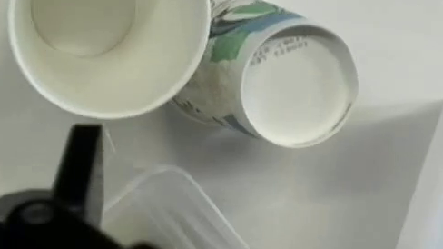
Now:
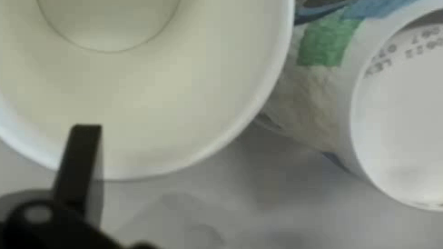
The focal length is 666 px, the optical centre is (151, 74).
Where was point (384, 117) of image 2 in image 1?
[261, 92]
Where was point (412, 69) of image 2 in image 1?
[278, 63]
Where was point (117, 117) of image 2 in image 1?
[96, 89]
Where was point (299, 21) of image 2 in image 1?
[212, 36]
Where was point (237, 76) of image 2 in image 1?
[174, 64]
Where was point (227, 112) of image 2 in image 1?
[168, 83]
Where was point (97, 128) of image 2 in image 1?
on the gripper
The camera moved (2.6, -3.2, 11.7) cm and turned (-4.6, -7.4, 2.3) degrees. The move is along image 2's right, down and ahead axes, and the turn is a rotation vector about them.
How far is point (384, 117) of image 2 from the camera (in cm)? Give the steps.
In image 1: (261, 92)
Lens distortion: small
Without the rotation = (261, 92) rotated by (4.6, 7.4, -2.3) degrees = (352, 32)
Shift in y = 32 - 117 = -85 px
Pixels from centre = 32 - 74 = -42 px
Depth = (focal length × move down - pixels from centre × move ahead) / shift = (666 × (-3.2) - (-42) × 11.7) / (-85) = (-2131.2 - (-491.4)) / (-85) = -1639.8 / (-85) = 19.3 cm
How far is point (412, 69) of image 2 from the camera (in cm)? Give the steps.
In image 1: (278, 63)
Lens distortion: small
Without the rotation = (278, 63) rotated by (4.6, 7.4, -2.3) degrees = (369, 1)
Shift in y = 1 - 69 = -68 px
Pixels from centre = 1 - 74 = -73 px
Depth = (focal length × move down - pixels from centre × move ahead) / shift = (666 × (-3.2) - (-73) × 11.7) / (-68) = (-2131.2 - (-854.1)) / (-68) = -1277.1 / (-68) = 18.8 cm
